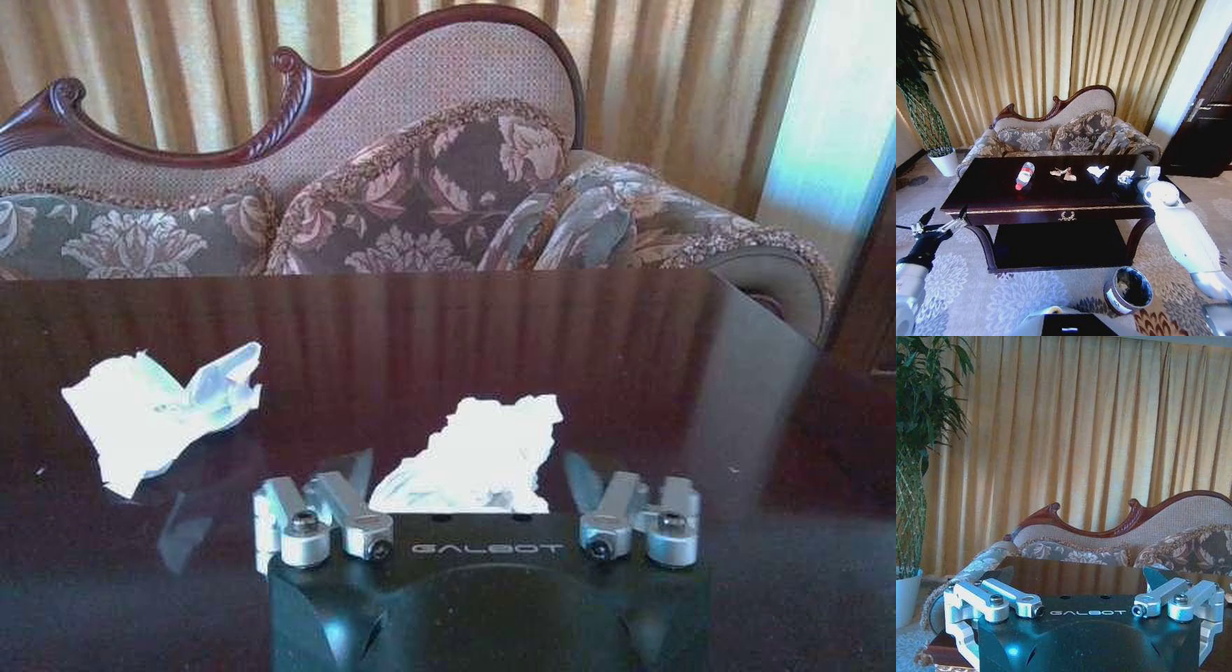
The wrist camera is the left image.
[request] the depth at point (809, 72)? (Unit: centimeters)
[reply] 164.8cm
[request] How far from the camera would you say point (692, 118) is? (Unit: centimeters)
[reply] 215.0cm
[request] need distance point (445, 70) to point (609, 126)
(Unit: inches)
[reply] 38.1in
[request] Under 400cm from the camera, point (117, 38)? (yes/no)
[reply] yes
